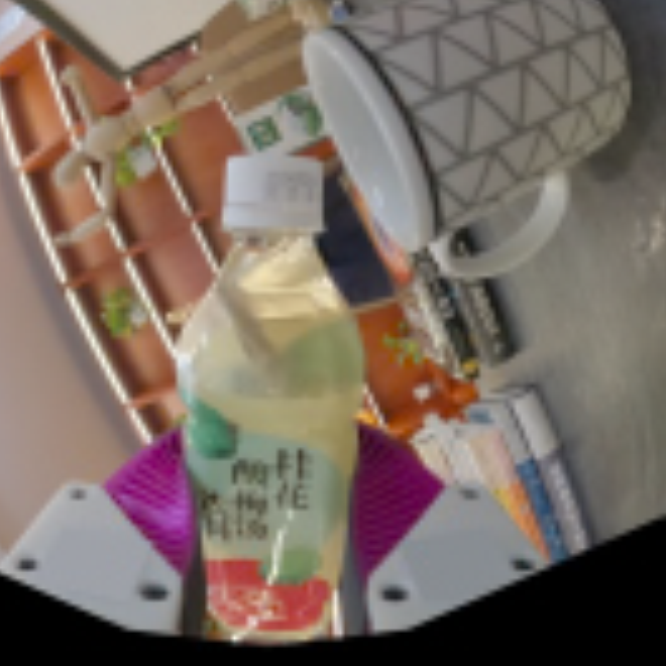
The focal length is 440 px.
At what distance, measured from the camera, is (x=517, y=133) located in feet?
0.334

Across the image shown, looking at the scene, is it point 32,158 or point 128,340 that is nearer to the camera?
point 32,158

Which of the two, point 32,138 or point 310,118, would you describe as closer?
point 310,118

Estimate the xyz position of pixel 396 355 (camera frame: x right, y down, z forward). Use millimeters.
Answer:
(388, 147, 2699)

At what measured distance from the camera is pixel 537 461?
347 mm

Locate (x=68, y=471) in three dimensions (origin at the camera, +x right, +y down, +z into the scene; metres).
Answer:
(-1.271, 0.768, 1.849)

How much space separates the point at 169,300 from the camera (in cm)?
241.9

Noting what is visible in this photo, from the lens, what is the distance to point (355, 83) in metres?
0.094

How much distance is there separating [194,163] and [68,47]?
3.871 feet

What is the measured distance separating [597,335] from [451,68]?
18.3 centimetres

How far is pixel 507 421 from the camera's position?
36.7 cm

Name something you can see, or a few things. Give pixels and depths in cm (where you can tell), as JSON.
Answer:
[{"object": "white patterned mug", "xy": [486, 88], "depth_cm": 9.4}, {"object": "plastic drink bottle", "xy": [274, 391]}]

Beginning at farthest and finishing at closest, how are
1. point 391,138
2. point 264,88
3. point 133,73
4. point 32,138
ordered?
point 32,138 > point 133,73 > point 264,88 > point 391,138

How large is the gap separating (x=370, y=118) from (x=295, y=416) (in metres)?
0.075

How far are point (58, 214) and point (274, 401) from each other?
2.781 m

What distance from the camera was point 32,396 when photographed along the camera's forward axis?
1802 mm

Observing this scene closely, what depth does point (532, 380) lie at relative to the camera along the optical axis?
35.3 centimetres

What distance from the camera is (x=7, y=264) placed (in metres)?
1.885
